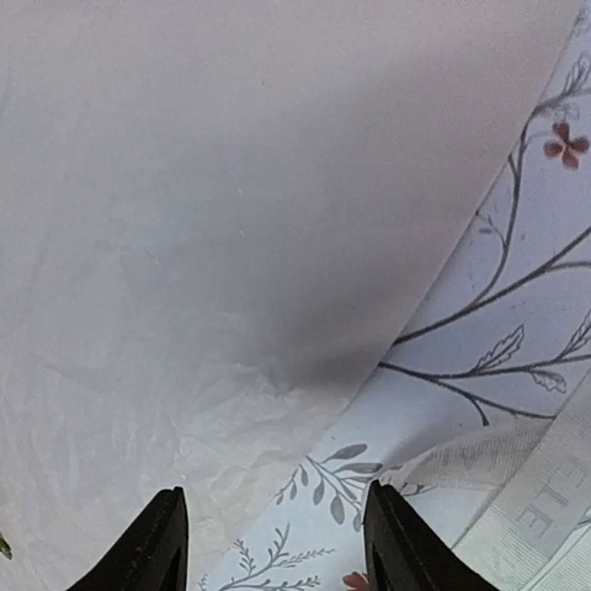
wrist-cam TCP alignment to the paper near (177,196): 1.2 inches left, 2.3 inches up
remaining end effector advance to the paper near (177,196): 2.8 inches
